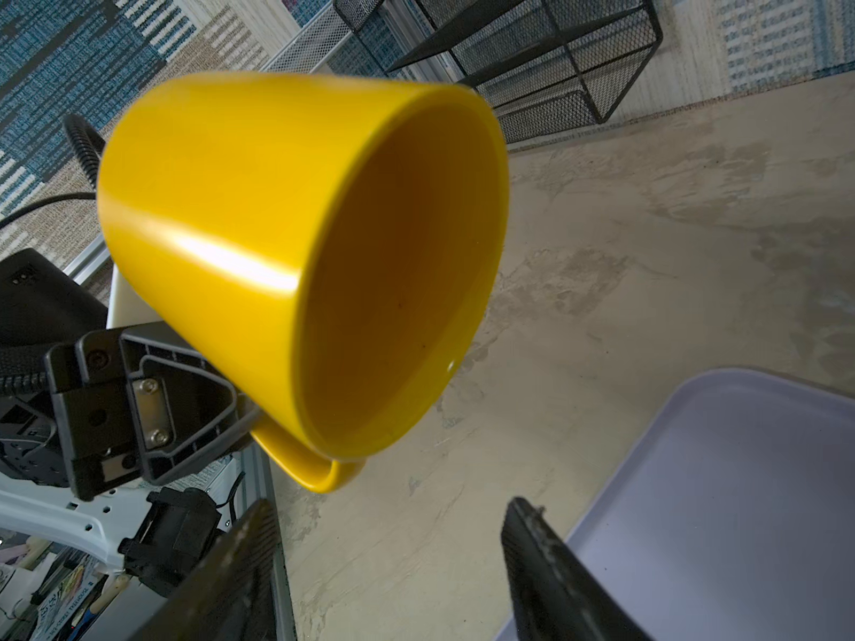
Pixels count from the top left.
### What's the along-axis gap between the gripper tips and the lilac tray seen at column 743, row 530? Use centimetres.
6.1

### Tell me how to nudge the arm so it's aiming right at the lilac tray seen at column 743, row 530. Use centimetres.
19.3 to the right / 9.7 down

